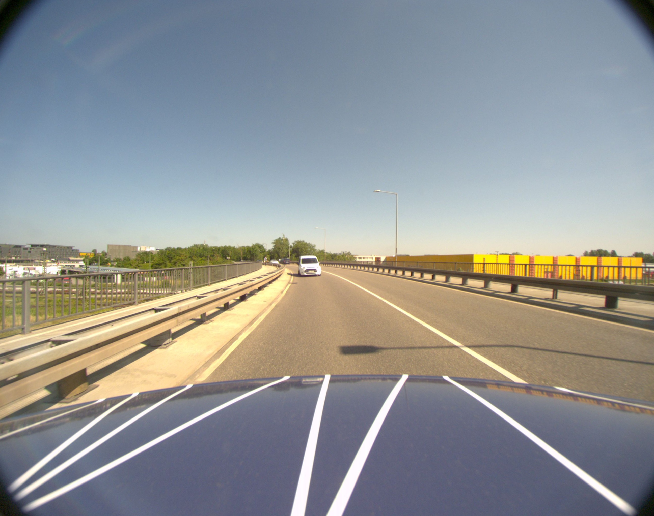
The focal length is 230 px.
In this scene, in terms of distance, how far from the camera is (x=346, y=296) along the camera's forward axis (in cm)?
991

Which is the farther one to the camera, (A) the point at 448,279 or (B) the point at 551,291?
(A) the point at 448,279

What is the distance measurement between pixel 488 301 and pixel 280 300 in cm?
771

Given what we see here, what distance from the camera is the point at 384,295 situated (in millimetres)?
10004

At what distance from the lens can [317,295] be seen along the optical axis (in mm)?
10123

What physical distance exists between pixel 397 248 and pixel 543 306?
18565mm

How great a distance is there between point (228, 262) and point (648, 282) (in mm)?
84788

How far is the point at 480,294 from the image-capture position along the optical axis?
31.0ft

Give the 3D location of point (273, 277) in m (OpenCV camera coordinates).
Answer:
(-2.79, 0.85, 11.76)

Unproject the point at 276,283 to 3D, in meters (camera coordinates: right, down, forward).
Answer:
(-3.11, 1.41, 13.93)

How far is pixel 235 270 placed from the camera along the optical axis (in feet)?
50.2

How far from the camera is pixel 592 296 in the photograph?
5.75m

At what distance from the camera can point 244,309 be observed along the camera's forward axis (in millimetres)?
7189

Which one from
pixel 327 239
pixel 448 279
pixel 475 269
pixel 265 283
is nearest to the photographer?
pixel 265 283

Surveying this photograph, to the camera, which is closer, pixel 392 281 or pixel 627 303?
pixel 627 303

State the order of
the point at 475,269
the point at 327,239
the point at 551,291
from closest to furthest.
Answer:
the point at 551,291 < the point at 475,269 < the point at 327,239

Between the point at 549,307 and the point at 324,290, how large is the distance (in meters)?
8.28

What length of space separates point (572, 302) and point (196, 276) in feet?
45.9

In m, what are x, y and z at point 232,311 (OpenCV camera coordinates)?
(-2.81, 1.49, 6.74)

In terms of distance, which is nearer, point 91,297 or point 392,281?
point 91,297

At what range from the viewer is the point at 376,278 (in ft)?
57.2

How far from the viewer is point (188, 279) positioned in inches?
363

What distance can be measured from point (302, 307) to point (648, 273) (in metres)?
10.6
